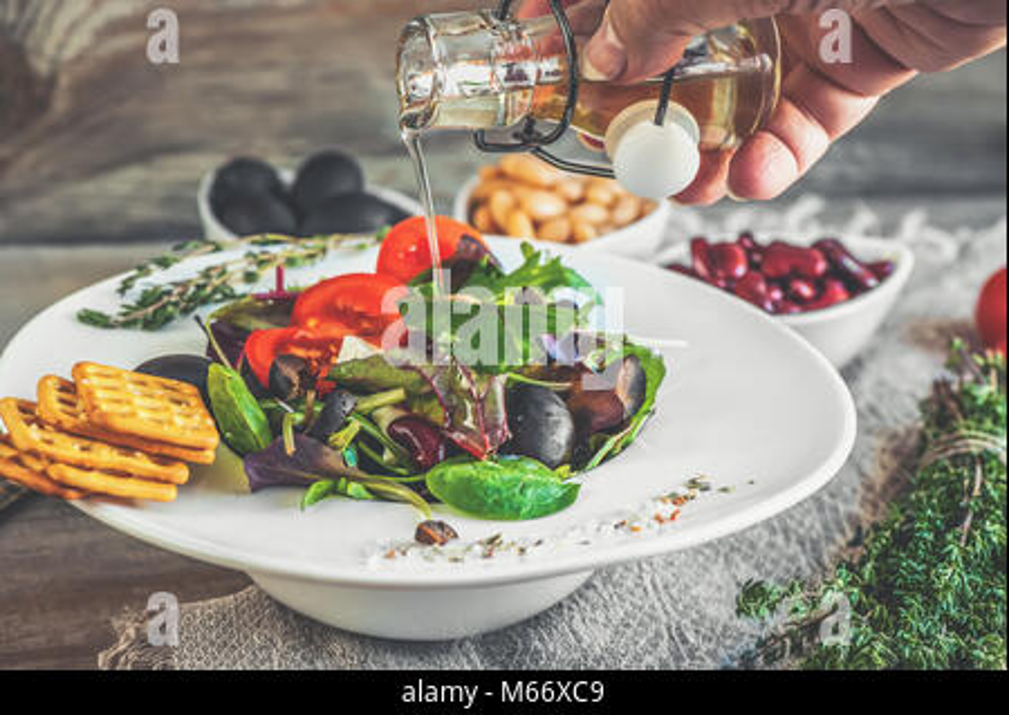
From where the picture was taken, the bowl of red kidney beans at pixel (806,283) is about 24.1 inches away.
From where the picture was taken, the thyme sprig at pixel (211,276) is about 21.8 inches away.
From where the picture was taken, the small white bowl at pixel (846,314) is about 23.7 inches away.
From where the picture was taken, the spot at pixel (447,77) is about 17.8 inches away.
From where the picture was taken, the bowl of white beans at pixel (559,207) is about 26.1 inches away.
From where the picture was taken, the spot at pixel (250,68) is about 32.6 inches away.
